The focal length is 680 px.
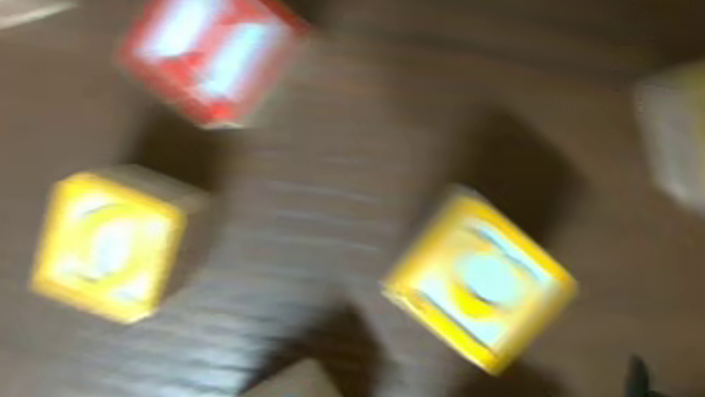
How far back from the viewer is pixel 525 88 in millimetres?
179

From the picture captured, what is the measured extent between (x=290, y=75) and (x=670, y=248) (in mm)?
111

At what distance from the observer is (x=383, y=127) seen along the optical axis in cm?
18.4

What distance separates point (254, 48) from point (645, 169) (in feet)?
0.345

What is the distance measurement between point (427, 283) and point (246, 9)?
75 millimetres

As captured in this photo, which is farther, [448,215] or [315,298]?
[315,298]

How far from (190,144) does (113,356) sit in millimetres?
68

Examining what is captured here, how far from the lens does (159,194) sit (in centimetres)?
17.0

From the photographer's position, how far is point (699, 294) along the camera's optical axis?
7.10 inches

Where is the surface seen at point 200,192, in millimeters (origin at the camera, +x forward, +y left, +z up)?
(187, 42, 2)

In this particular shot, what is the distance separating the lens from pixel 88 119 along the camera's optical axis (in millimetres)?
191

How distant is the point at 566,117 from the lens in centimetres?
17.9

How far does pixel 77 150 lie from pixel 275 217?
0.060 meters

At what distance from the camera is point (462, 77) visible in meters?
0.180

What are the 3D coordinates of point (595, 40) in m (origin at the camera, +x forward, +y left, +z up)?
(0.176, -0.063, 0.041)

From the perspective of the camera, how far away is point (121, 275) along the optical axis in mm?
162

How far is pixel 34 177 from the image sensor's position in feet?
0.636

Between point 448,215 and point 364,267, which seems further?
point 364,267

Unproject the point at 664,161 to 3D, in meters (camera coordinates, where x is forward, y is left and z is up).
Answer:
(0.172, -0.079, 0.009)

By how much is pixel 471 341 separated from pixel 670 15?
98mm

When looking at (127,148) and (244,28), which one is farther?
(127,148)
